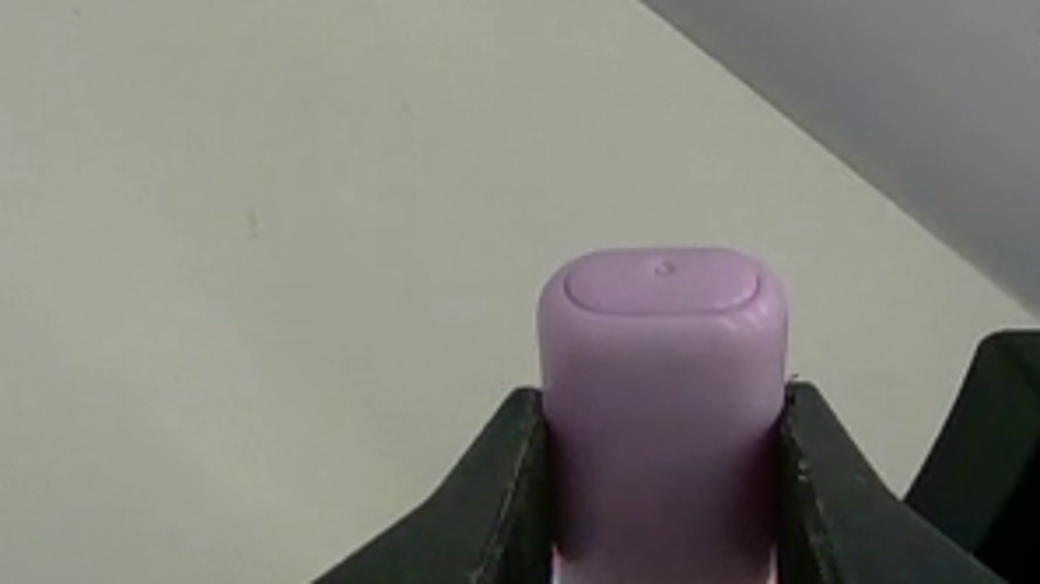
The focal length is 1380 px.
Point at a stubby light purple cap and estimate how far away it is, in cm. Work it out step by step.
Position in the image: (660, 337)
Opposite edges: (551, 431), (772, 431)
Size in pixels = 772 - 551 = 221 px
Real size: about 2.1 cm
Depth = focal length * real size / size in pixels = 1380 * 2.1 / 221 = 13.1 cm
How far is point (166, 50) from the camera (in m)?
0.587
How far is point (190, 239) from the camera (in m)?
0.528
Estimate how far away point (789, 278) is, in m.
0.654
